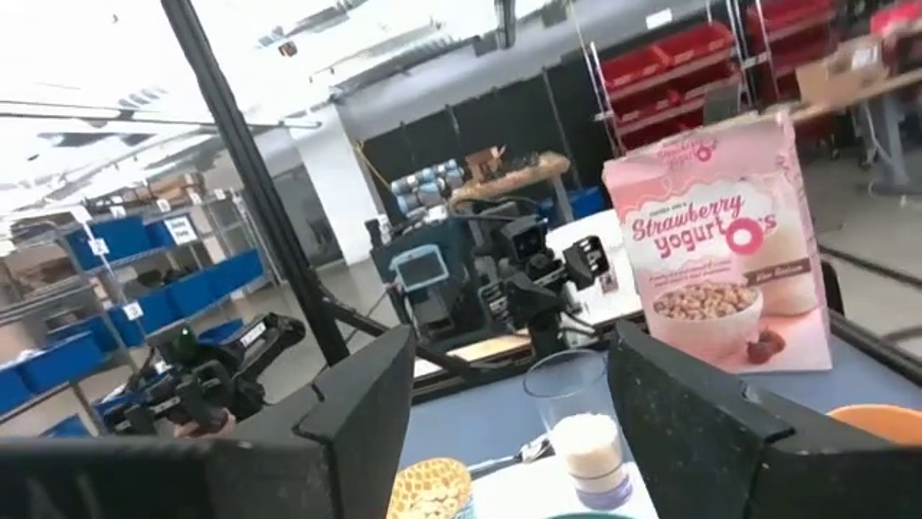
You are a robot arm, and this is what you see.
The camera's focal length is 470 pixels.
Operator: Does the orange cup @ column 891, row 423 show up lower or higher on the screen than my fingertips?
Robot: lower
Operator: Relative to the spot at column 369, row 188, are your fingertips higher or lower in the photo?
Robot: lower
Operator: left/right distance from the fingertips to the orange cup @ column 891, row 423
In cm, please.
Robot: 30.5 centimetres right
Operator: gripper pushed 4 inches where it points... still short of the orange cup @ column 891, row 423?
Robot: yes
